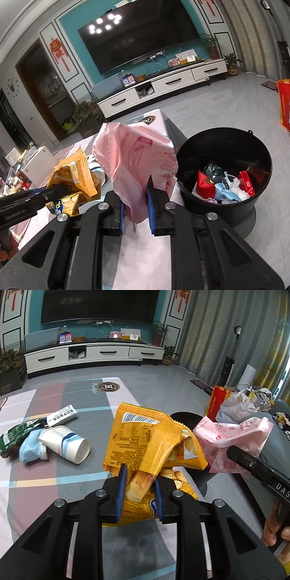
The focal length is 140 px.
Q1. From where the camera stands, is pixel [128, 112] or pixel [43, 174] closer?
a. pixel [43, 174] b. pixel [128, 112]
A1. a.

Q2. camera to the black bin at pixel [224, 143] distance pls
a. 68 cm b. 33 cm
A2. b.

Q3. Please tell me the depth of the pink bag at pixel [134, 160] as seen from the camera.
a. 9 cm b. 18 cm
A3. a.

